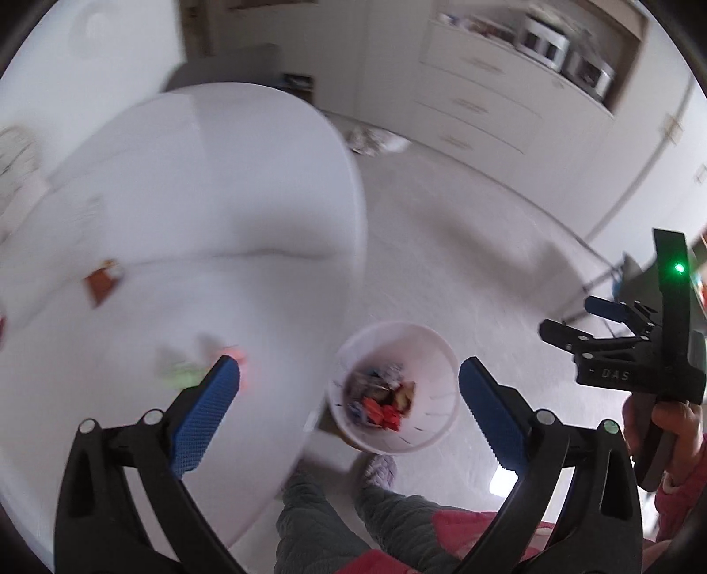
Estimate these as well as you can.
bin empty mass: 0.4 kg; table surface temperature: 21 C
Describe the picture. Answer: A gripper with blue pads is held over a room with a white rounded table, a round bin with rubbish in it, pale cabinets and a shiny floor, while a hand at the right holds another black gripper.
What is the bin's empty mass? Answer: 0.4 kg
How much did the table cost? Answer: Can't tell from the photo.
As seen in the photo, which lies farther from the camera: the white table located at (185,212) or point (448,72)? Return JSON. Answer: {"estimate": "point (448,72)"}
